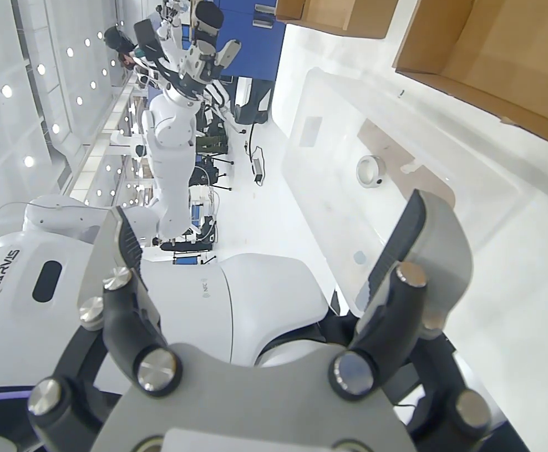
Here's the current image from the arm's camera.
Which of the spot at pixel [115, 110] and the spot at pixel [23, 34] is at the front, depth-wise?
=> the spot at pixel [23, 34]
Of the two, the spot at pixel [3, 13] and the spot at pixel [15, 279], which one is farther back?
=> the spot at pixel [3, 13]
Would you say the spot at pixel [73, 40] is behind the spot at pixel [519, 241], depth-wise, from the camera's view? Write 1 for yes and 0 for no.
=> 1
What's the distance from my viewpoint to the spot at pixel [51, 1], in cm? A rough figure will do.
=> around 348 centimetres
Tell me how far it is between the spot at pixel [51, 1] and the spot at pixel [15, 279]. Answer in cm. A rough figure will do.
=> around 609 centimetres
